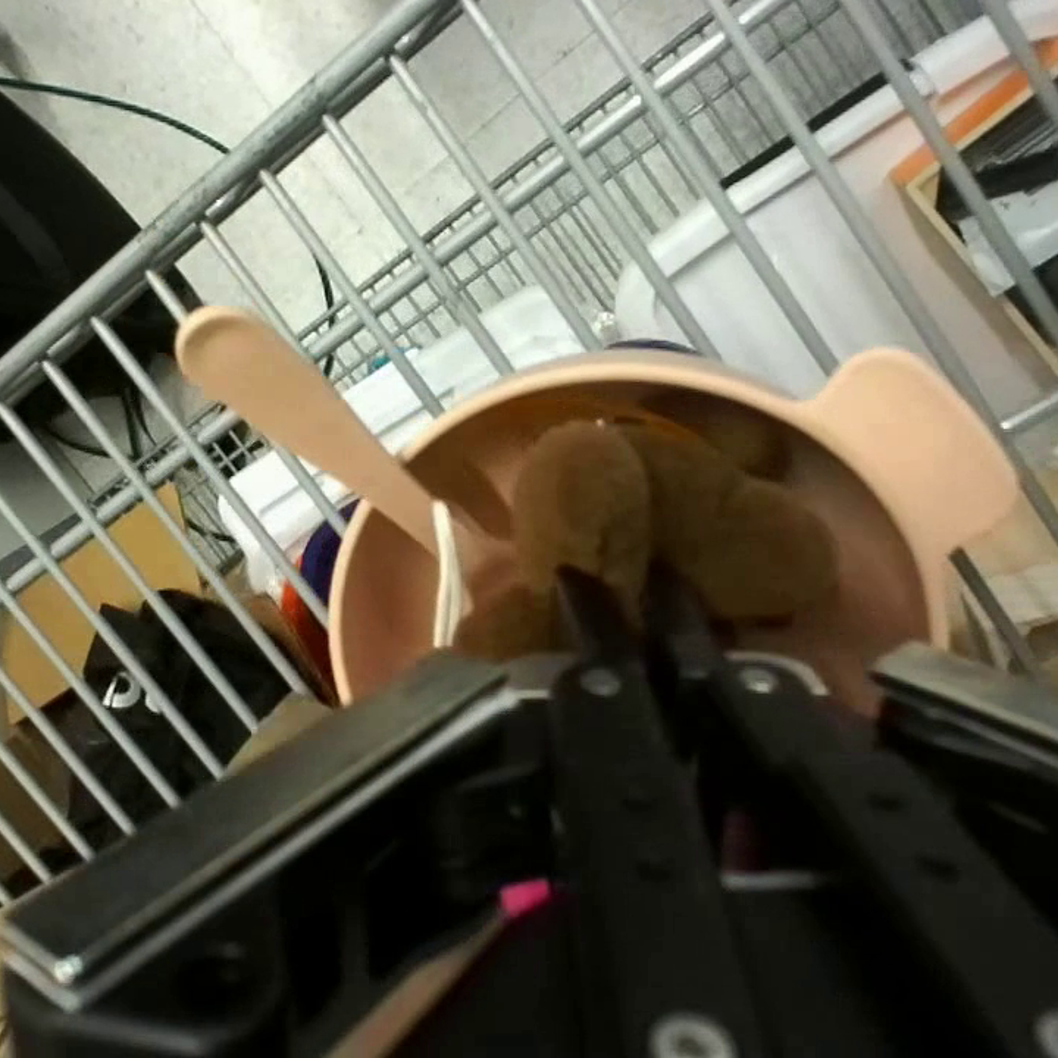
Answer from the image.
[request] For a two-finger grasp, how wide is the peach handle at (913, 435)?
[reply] 1.9 centimetres
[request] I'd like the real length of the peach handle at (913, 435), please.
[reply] 3.7 centimetres
